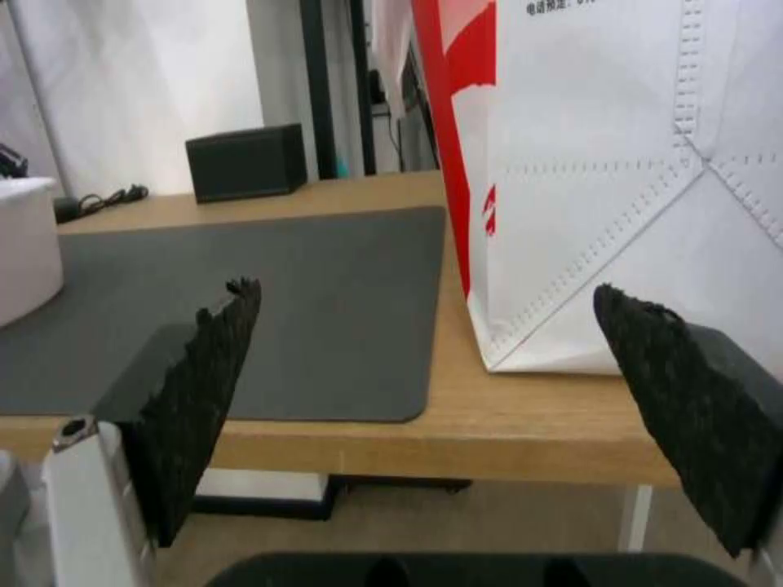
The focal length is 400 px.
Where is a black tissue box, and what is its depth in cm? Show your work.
Position in the image: (259, 161)
Edges: (191, 171), (304, 156)
Size in the image = sqrt((304 - 191)^2 + (171 - 156)^2) = 114 px
Actual size: about 22.7 cm
Distance = focal length * actual size / size in the image = 400 * 22.7 / 114 = 79.6 cm
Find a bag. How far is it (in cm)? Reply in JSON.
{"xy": [610, 129], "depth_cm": 20.2}
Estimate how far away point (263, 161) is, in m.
0.776
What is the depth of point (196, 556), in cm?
118.1
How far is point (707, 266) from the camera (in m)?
0.199
